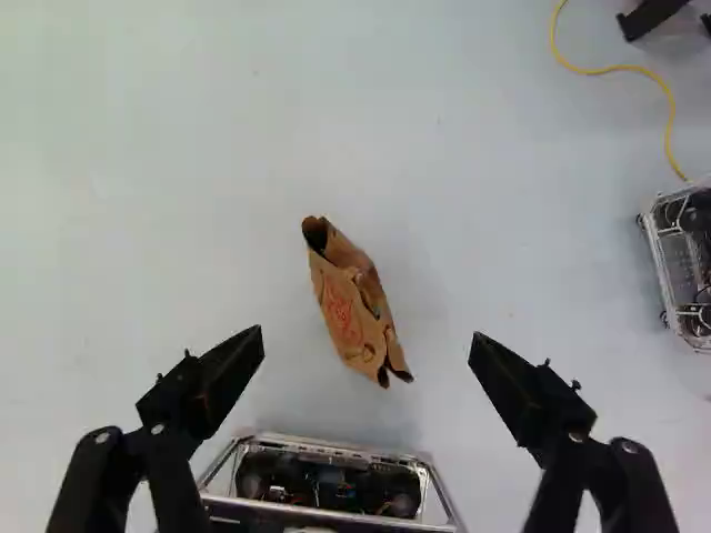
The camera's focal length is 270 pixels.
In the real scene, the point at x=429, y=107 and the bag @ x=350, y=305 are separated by 77.7 cm, point to point.
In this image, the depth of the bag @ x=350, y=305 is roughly 58.5 cm.
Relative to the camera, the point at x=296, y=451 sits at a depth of 71.8 cm.
